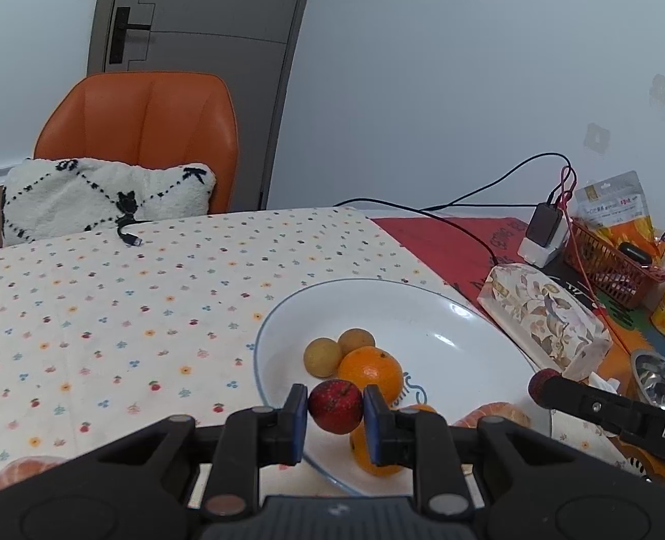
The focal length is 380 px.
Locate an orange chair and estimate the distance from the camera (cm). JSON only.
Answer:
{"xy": [147, 131], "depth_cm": 75.3}

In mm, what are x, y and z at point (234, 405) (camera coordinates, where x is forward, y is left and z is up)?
(230, 64, -87)

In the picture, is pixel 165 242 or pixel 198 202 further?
pixel 198 202

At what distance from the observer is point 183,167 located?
713 mm

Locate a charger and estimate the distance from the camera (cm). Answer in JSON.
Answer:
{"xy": [543, 232], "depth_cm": 56.1}

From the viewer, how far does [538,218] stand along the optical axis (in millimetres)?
562

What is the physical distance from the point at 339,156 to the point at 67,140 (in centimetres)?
96.5

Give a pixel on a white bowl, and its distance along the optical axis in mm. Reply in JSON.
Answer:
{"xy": [443, 330], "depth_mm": 309}

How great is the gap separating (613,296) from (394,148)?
0.804 meters

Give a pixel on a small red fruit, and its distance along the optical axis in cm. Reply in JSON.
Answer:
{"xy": [336, 405], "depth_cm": 13.4}

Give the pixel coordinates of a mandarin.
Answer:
[21,470]

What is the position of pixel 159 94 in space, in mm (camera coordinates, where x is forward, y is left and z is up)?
(739, 392, 409)

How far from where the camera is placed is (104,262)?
0.332 m

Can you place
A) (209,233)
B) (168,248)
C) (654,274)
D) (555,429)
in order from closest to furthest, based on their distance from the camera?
(555,429)
(168,248)
(209,233)
(654,274)

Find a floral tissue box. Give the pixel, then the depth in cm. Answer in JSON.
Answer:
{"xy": [543, 314], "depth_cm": 32.6}

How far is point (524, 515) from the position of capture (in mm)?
48

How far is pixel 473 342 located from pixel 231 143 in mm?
631

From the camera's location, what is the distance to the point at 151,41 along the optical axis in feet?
3.904

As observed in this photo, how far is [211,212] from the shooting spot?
2.474 feet

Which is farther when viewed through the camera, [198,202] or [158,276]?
[198,202]

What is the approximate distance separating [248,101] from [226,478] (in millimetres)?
1759

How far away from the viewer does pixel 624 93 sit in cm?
55.8

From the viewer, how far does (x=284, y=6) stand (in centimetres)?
140.1
